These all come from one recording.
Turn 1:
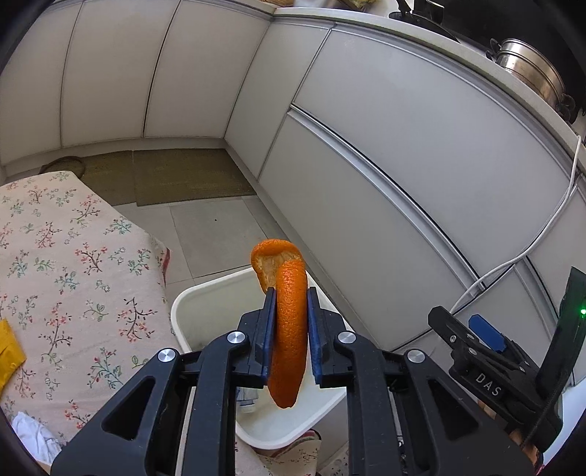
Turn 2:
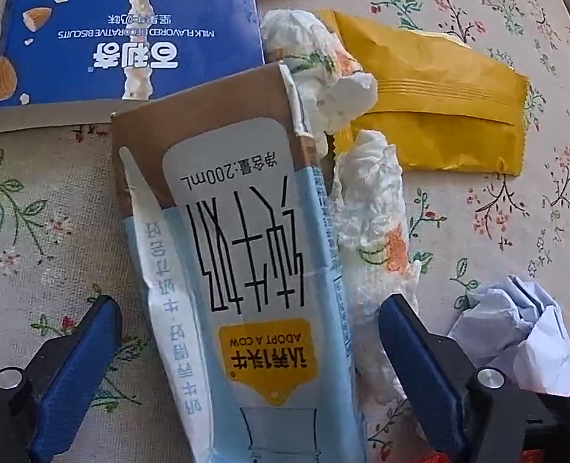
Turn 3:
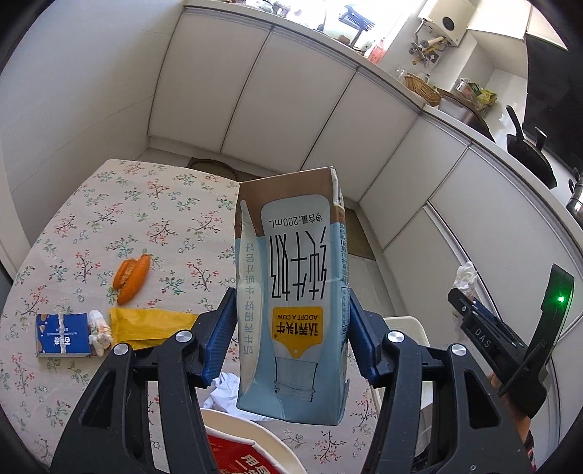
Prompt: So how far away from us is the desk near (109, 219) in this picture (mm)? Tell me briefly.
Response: Approximately 302 millimetres.

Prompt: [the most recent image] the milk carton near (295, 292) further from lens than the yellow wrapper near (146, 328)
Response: No.

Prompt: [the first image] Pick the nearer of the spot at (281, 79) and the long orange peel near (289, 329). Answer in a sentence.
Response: It's the long orange peel near (289, 329).

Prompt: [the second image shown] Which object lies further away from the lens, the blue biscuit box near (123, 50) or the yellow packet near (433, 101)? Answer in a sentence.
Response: It would be the yellow packet.

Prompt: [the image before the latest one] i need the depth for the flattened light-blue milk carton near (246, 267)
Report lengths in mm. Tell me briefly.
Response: Roughly 96 millimetres from the viewpoint.

